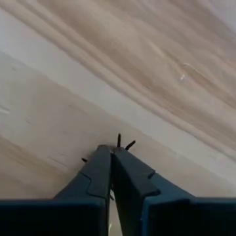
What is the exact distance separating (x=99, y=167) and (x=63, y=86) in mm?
46

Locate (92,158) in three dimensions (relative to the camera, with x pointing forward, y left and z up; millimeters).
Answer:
(88, 11, -17)

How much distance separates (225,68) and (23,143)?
0.118m

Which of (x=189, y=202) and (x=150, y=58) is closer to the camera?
(x=189, y=202)

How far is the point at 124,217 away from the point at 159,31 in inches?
3.60

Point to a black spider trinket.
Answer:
[118,141]

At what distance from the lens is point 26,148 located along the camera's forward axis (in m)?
0.100

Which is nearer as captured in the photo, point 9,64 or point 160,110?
point 9,64

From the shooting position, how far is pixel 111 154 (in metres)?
0.093

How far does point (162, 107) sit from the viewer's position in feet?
0.390

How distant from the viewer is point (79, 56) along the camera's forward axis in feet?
0.338

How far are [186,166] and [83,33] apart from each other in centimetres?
9.2

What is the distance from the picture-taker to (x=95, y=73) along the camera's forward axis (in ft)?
0.349

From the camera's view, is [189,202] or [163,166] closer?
[189,202]

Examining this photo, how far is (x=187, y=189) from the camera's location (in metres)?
0.129

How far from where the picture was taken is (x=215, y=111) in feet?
0.423

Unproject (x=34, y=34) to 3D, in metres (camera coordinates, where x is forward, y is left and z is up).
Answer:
(0.096, 0.039, 0.039)

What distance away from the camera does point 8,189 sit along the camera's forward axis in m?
0.099
